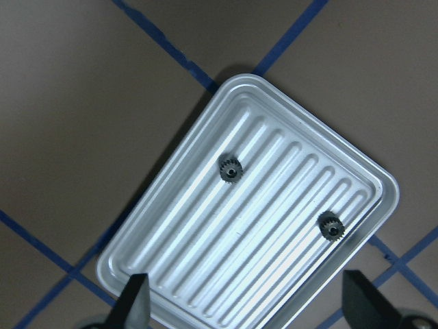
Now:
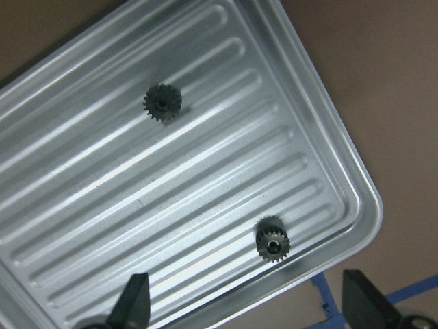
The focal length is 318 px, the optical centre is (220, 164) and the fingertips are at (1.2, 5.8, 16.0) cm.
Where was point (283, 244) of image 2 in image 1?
[339, 227]
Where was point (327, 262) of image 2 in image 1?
[374, 228]
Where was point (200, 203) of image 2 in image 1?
[275, 221]
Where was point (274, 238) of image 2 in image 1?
[331, 225]
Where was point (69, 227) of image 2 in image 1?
[200, 263]
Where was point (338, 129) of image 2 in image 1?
[344, 143]
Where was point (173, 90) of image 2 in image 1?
[234, 161]
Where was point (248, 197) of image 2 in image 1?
[304, 205]
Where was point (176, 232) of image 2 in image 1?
[267, 244]
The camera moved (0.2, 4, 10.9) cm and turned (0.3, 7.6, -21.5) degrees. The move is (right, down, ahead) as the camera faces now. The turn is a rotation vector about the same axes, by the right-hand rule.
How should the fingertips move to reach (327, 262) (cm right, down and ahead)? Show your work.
Match in image 1: (374, 228)
Lens distortion: small
Corrected for the turn = (374, 228) rotated by (-0.3, -7.6, 21.5) degrees = (294, 269)
Parallax in x = 294 - 327 = -33 px
Pixels from centre = 294 - 220 = 74 px
Depth = (focal length · move right - pixels from centre · move ahead) / parallax = (318 · 0.2 - 74 · 10.9) / (-33) = (63.6 - 806.6) / (-33) = -743 / (-33) = 22.5 cm
Right of the camera = (x - centre x) · depth / focal length = (327 - 220) · 22.5 / 318 = 7.6 cm
Down from the camera = (y - centre y) · depth / focal length = (262 - 164) · 22.5 / 318 = 6.9 cm
Offset = (right, down, depth) - fingertips = (7.6, 6.9, 22.5) - (1.2, 5.8, 16.0) = (6.4, 1.1, 6.5) cm
If I closed now, would that point be between the fingertips? no
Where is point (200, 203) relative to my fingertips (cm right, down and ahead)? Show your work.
Match in image 1: (275, 221)
Lens distortion: small
Corrected for the turn = (275, 221) rotated by (-0.3, -7.6, 21.5) degrees = (209, 230)
Parallax in y = 230 - 203 = 27 px
Pixels from centre = 230 - 164 = 66 px
Depth = (focal length · move down - pixels from centre · move ahead) / parallax = (318 · 4 - 66 · 10.9) / 27 = (1272 - 719.4) / 27 = 552.6 / 27 = 20.5 cm
Right of the camera = (x - centre x) · depth / focal length = (200 - 220) · 20.5 / 318 = -1.3 cm
Down from the camera = (y - centre y) · depth / focal length = (203 - 164) · 20.5 / 318 = 2.5 cm
Offset = (right, down, depth) - fingertips = (-1.3, 2.5, 20.5) - (1.2, 5.8, 16.0) = (-2.5, -3.3, 4.5) cm
If I closed now, would that point be between the fingertips? no
